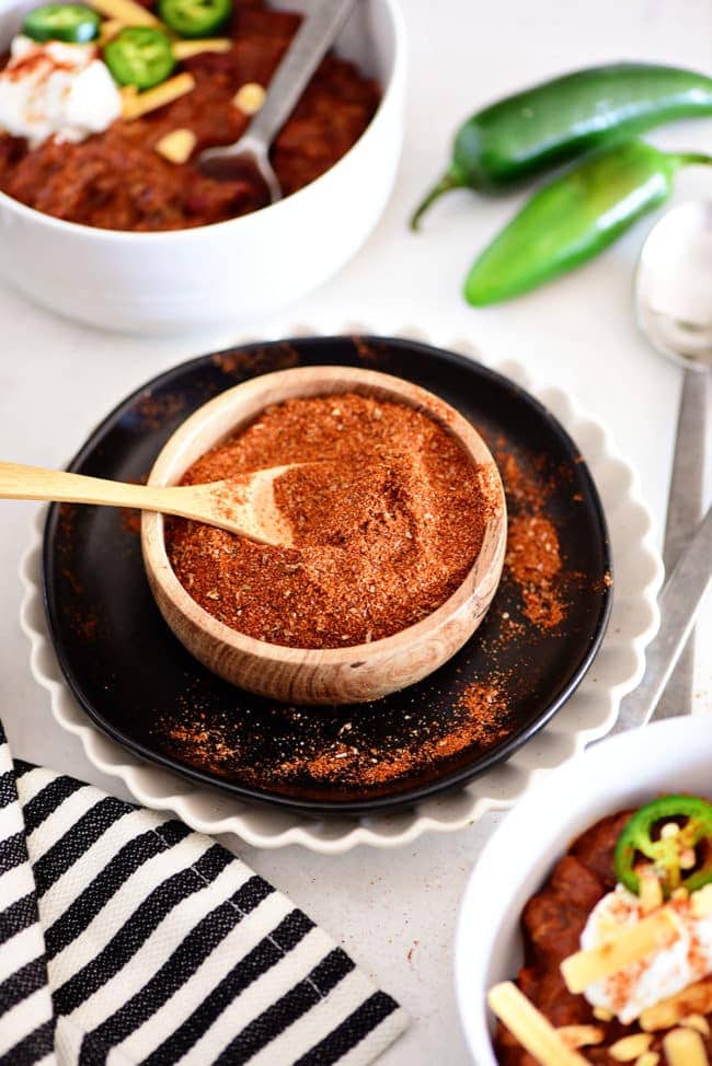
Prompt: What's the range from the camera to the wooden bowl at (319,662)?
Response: 420 mm

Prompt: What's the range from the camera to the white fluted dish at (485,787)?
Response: 439 mm

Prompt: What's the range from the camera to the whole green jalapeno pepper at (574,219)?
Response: 562 mm

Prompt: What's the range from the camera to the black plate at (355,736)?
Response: 439 mm

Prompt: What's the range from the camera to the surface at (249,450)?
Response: 465 mm

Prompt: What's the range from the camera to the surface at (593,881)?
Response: 403 mm

